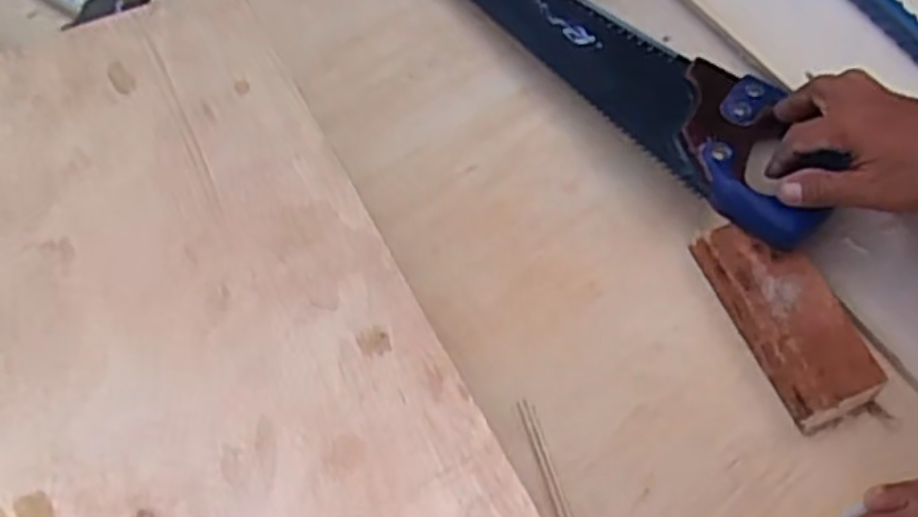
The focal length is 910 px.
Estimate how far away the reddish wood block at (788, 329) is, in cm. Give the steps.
Edges: (728, 224), (848, 416)
Real size ≈ 15.5 cm
Apparent size = √((848 − 728)² + (416 − 224)²) = 226 px
Depth = focal length × real size / apparent size = 910 × 15.5 / 226 = 62.4 cm
